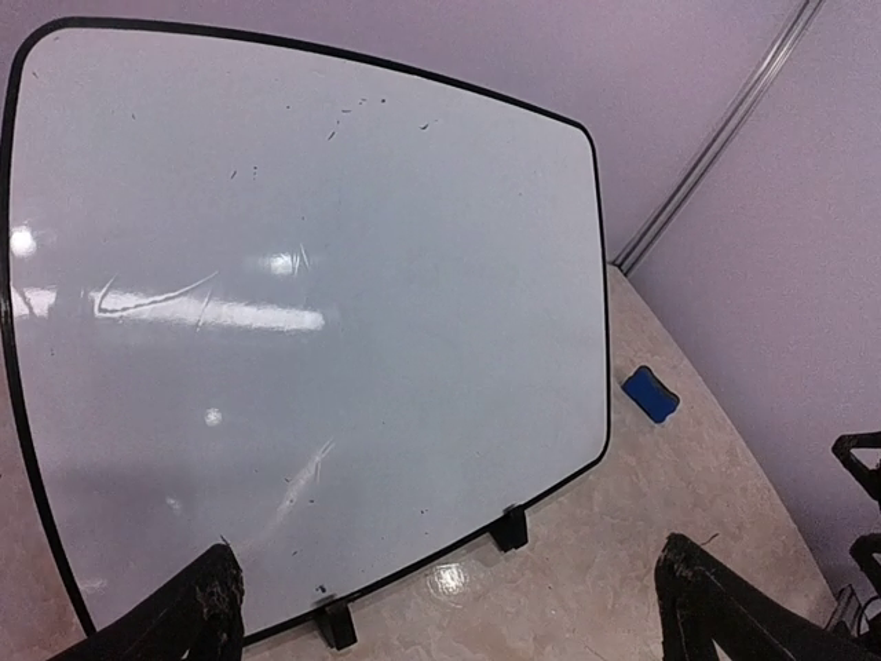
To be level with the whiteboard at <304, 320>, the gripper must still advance 14.0 centimeters.
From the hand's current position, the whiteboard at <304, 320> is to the left.
